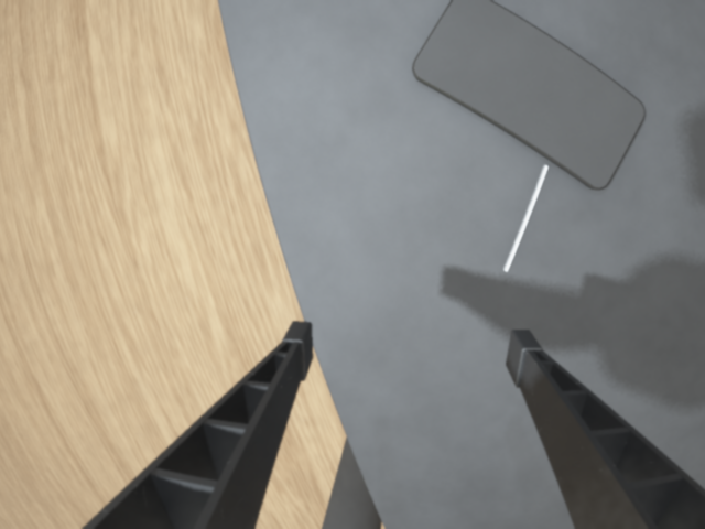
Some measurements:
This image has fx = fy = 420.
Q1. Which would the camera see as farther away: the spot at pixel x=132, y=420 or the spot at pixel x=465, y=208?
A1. spot at pixel x=132, y=420

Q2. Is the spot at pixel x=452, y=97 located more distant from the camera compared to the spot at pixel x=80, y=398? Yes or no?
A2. no

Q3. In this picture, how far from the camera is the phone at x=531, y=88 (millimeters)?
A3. 246

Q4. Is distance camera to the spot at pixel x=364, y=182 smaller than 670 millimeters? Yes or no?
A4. yes

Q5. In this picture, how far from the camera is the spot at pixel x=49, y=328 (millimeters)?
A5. 1263

